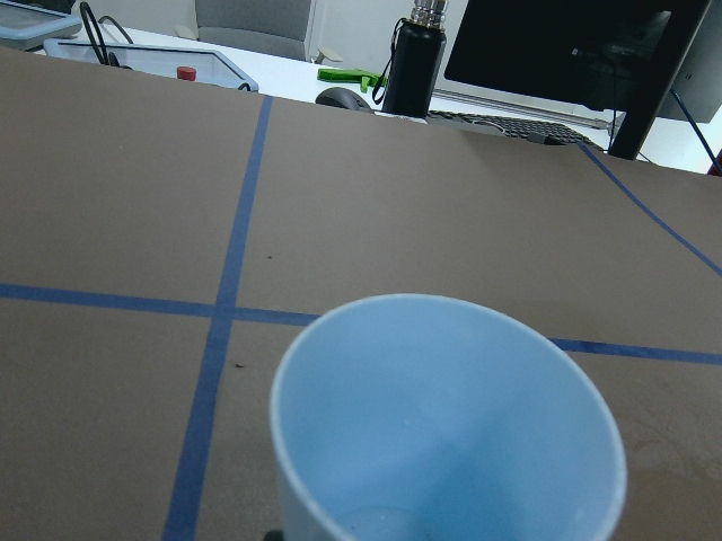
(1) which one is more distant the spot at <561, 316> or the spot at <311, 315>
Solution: The spot at <561, 316>.
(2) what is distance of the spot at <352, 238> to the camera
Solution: Approximately 36.3 centimeters.
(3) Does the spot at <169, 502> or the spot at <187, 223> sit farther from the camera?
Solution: The spot at <187, 223>.
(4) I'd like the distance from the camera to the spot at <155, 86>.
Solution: Approximately 54.6 centimeters.
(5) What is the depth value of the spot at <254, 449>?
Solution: Approximately 20.6 centimeters.
